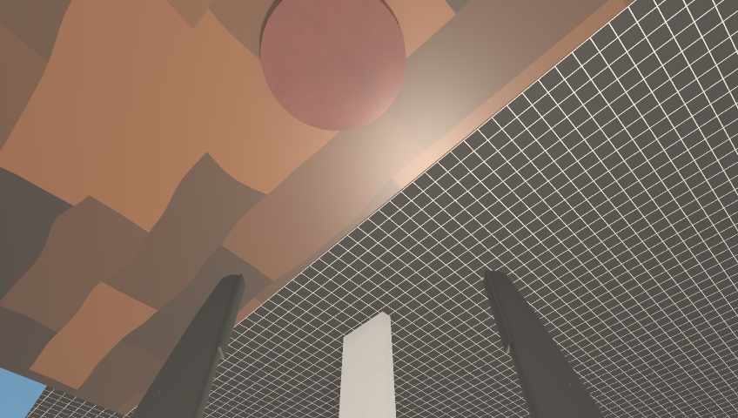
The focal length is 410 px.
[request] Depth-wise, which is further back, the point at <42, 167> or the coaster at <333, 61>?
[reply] point at <42, 167>
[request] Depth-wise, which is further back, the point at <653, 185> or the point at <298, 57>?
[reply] point at <653, 185>
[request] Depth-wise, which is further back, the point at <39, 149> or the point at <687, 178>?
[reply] point at <687, 178>
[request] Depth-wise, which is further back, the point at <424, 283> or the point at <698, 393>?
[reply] point at <698, 393>
